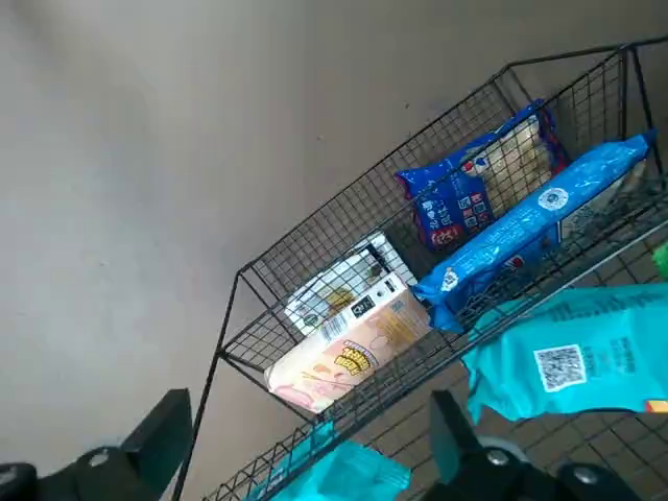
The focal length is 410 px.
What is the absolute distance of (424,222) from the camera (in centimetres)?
49.6

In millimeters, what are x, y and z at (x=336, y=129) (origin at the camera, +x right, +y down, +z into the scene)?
(1, -159, 524)

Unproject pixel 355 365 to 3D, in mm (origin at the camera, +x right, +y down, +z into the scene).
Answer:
(19, 108, 384)

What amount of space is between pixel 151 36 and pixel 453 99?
395 mm

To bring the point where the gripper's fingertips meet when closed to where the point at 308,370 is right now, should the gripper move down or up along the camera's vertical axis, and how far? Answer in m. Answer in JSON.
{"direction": "down", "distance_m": 0.051}

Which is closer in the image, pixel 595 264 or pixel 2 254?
pixel 595 264

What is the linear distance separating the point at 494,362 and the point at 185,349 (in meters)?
0.523

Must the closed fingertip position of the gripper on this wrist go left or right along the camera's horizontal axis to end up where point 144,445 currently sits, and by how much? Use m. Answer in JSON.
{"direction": "left", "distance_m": 0.042}

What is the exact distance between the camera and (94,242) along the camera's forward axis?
0.566m

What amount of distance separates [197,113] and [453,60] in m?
0.335

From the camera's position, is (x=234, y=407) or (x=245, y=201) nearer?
(x=245, y=201)

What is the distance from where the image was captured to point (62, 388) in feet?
1.989

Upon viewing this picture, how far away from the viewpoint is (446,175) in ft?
1.398

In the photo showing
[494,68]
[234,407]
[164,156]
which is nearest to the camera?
[494,68]

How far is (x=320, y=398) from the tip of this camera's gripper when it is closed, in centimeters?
25.5

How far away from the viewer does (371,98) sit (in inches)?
20.31

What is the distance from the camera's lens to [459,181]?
464 millimetres

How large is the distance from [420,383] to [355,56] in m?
0.459

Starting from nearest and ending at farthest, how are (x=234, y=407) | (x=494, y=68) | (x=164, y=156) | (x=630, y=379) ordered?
1. (x=630, y=379)
2. (x=494, y=68)
3. (x=164, y=156)
4. (x=234, y=407)

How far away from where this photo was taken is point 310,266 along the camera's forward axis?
55.2 centimetres

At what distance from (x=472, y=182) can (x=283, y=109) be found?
0.255 metres

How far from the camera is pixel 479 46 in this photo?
499 millimetres

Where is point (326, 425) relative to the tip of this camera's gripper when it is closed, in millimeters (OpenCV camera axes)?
(4, 29, 38)

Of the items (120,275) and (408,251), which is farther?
(120,275)

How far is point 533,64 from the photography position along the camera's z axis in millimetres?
499

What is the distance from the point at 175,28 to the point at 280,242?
304mm

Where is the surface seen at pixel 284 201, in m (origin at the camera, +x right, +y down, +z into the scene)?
(-0.069, -0.067, 0.543)
